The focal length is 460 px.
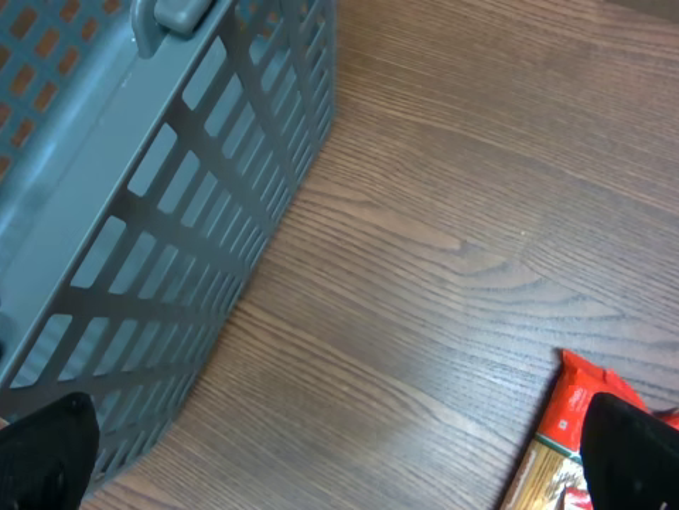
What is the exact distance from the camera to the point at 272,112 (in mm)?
233

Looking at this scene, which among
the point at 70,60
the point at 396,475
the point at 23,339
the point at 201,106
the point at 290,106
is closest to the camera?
the point at 23,339

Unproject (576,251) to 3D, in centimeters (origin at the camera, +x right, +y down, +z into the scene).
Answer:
(18.8, -0.3, 36.6)

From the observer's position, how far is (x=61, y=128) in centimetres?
40.1

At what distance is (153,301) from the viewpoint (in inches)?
8.04

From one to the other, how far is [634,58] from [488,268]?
22.5 cm

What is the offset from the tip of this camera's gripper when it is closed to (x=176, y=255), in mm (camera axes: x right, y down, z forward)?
(-71, -34, 111)

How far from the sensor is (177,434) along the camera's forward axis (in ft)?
1.209

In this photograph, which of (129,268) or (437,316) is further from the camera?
(437,316)

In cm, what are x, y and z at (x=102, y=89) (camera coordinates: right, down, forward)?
(-21.4, -14.9, 41.0)

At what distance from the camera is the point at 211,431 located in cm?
36.7

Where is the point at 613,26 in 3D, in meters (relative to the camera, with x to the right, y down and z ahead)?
(0.240, -0.201, 0.403)

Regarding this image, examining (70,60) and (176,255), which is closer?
(176,255)

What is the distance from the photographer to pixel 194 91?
0.539ft

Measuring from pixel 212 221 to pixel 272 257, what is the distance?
16.3 cm

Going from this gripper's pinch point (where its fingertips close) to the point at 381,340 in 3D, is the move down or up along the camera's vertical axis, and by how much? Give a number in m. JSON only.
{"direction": "down", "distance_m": 0.034}

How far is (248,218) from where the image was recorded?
28.0cm

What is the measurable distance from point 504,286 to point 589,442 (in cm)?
29.2

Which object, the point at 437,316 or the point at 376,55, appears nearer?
the point at 437,316

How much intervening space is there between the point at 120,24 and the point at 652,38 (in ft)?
1.548

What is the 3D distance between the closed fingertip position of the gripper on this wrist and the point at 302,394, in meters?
0.282

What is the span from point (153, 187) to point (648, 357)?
1.197ft

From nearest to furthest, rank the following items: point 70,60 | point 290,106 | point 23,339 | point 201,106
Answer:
point 23,339
point 201,106
point 290,106
point 70,60

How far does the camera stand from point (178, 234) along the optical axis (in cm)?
19.9

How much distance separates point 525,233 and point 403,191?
10.4 centimetres

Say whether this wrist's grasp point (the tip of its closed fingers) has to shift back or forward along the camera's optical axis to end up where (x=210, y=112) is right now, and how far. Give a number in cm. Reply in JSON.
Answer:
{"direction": "forward", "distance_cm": 7.9}

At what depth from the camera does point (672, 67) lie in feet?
1.280
